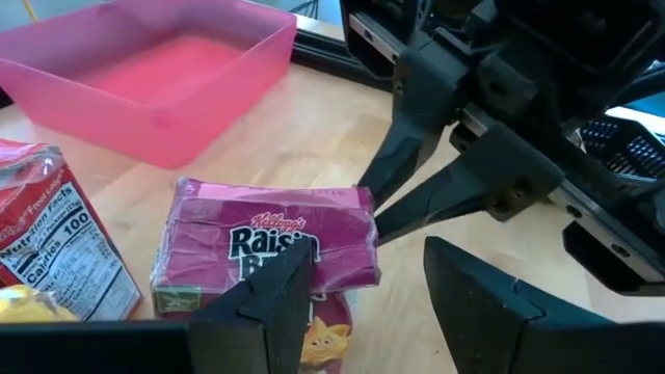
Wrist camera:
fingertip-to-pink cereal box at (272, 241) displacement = Left: 3 cm, up: 0 cm, forward: 0 cm.
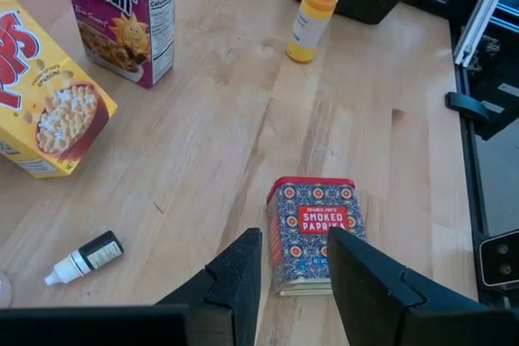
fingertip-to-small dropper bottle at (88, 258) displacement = Left: 13 cm, down: 6 cm, forward: 8 cm.
